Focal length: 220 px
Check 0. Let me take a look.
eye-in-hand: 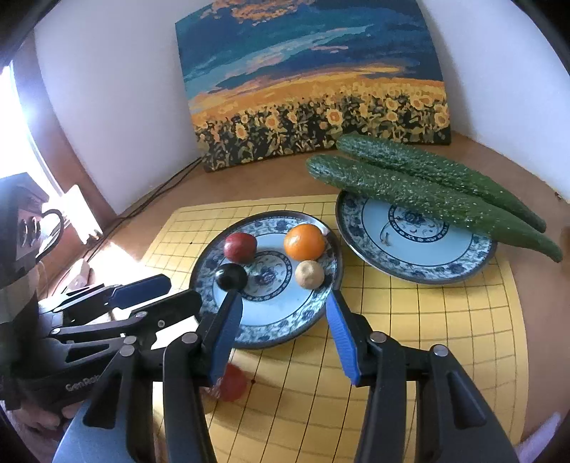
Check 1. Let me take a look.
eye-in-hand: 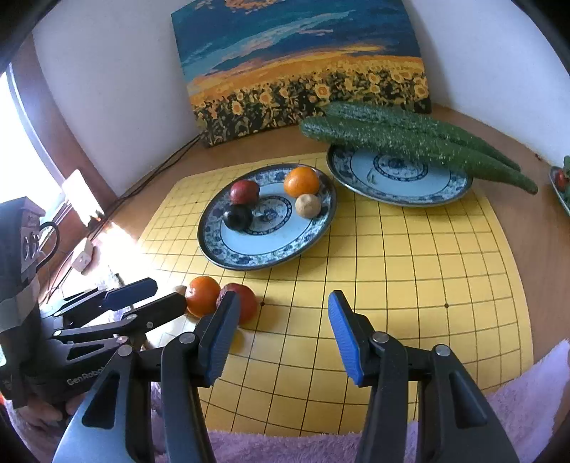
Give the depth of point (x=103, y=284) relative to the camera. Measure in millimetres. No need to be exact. 223
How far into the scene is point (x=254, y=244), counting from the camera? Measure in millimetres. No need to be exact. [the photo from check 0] 208
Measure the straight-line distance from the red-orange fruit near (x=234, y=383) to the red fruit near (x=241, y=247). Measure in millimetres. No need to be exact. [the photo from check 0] 120
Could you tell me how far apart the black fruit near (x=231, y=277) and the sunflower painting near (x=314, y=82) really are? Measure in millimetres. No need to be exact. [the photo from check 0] 339
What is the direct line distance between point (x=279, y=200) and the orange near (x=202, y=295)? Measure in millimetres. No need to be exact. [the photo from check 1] 131
